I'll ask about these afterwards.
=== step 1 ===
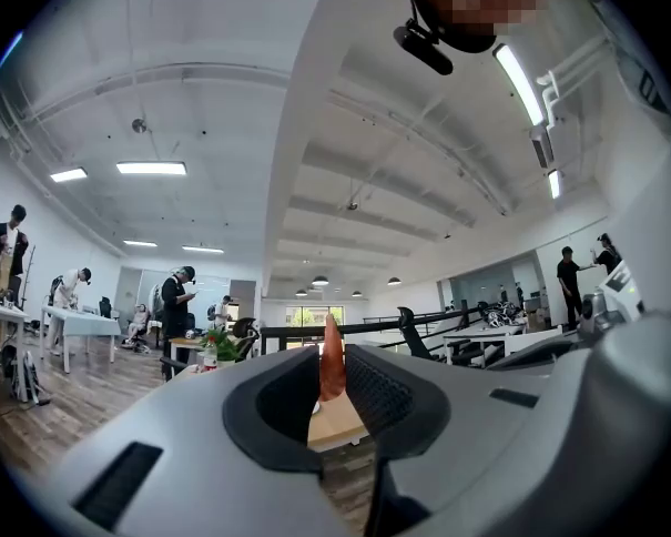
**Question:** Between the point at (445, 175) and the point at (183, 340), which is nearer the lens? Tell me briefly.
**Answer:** The point at (183, 340) is closest.

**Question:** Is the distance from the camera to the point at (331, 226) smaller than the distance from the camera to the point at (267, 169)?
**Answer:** nope

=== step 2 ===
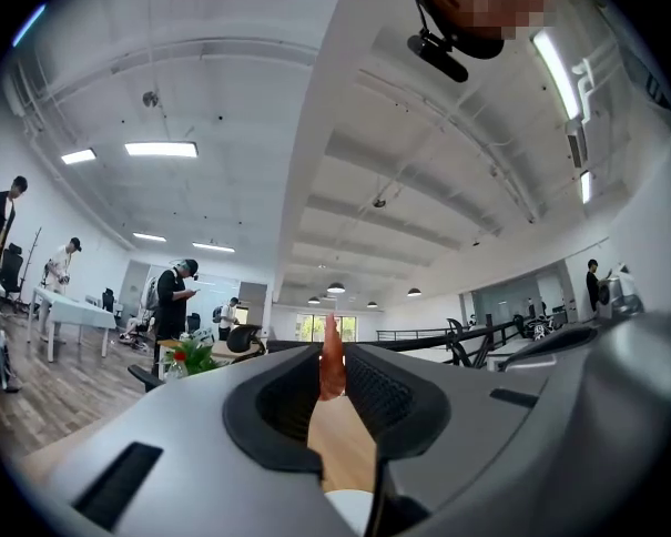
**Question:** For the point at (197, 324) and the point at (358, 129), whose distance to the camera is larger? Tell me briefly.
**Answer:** Probably the point at (197, 324).

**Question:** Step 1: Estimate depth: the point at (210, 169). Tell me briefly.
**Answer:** Roughly 2.50 m from the viewpoint.

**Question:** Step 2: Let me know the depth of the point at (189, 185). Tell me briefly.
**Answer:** Roughly 2.80 m from the viewpoint.

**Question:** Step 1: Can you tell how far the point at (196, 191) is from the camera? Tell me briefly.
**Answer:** Around 2.95 m.

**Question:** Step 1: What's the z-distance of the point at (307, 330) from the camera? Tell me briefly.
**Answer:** I'd say 1.31 m.

